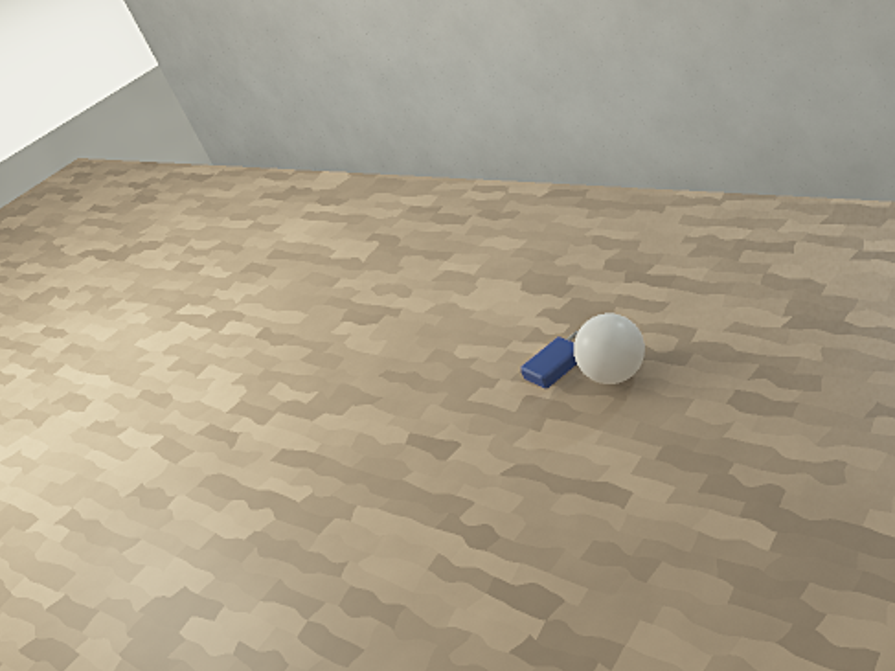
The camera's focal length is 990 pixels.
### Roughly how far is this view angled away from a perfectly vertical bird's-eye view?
58 deg

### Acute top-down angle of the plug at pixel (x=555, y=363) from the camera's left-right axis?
38 deg

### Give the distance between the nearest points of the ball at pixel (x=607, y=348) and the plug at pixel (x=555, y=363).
0.6 inches

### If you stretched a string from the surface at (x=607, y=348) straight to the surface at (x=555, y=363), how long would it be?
2.8 inches

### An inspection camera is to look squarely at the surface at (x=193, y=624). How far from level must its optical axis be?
90 deg

